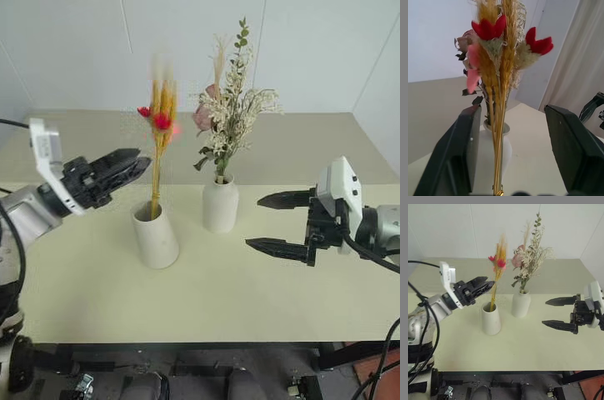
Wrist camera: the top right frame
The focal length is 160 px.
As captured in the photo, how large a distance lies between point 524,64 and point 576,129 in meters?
0.066

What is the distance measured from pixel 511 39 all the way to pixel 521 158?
36.9 cm

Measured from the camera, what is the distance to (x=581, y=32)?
1274 millimetres

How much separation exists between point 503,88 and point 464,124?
0.051 metres

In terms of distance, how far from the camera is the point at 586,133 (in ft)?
0.230

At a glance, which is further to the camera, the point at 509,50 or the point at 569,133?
the point at 509,50

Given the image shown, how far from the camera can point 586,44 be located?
4.194 ft

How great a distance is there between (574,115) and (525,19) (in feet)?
0.263

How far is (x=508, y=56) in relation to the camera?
11.5cm

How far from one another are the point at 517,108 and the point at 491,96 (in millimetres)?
663

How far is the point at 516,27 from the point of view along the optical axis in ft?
0.375

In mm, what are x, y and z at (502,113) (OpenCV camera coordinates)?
(-2, 12, 122)

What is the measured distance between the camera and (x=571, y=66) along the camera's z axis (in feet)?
4.360

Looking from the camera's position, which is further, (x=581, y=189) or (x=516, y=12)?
(x=516, y=12)

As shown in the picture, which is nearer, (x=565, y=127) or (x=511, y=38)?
(x=565, y=127)

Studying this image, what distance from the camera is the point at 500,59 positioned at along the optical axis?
11.4 cm

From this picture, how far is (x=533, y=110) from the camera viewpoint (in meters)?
0.803

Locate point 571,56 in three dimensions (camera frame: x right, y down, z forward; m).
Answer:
(0.533, -0.335, 1.337)

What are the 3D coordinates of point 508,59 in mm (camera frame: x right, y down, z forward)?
(2, -27, 115)

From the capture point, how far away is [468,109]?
0.089 m

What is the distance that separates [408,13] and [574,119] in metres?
0.673
